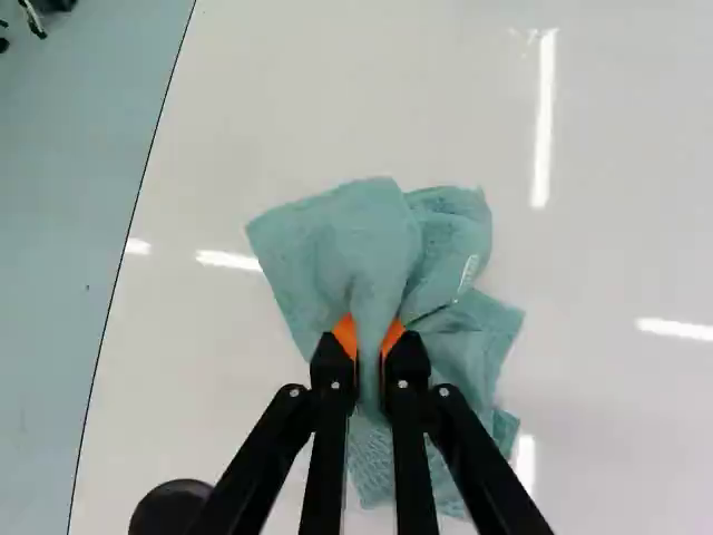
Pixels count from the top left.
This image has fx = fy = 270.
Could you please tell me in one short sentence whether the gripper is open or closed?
The gripper is closed on the cloth.
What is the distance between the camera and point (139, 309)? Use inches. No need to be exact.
around 8 in
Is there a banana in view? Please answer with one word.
No
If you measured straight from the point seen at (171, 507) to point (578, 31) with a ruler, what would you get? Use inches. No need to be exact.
around 21 in
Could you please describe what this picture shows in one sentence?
A black gripper with orange tips is pinching a crumpled teal cloth over a glossy white surface that reflects bright lights.
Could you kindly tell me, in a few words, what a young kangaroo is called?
A joey
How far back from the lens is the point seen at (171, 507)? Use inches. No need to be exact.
around 7 in
